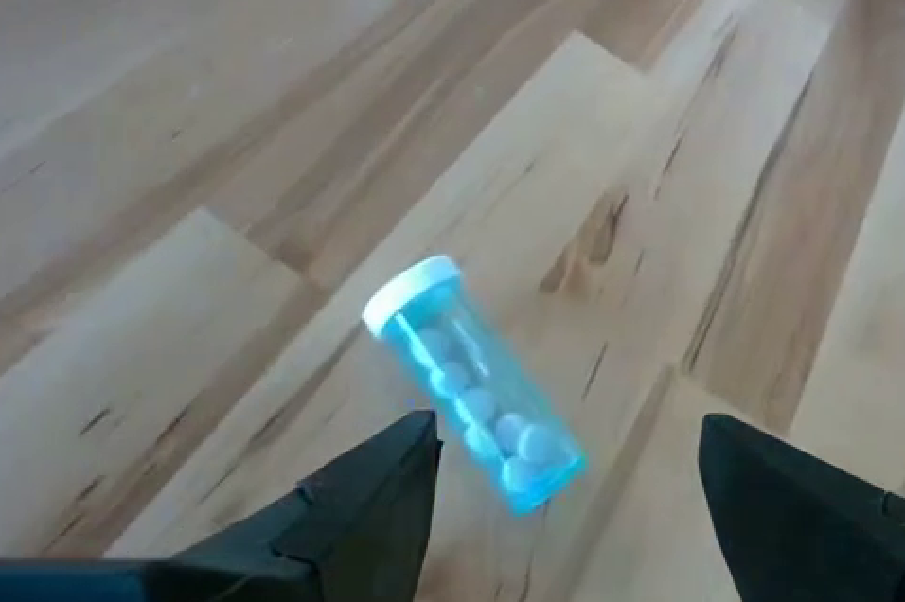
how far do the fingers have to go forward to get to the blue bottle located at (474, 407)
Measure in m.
about 0.04 m
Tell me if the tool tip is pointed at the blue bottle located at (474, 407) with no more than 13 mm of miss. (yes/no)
no
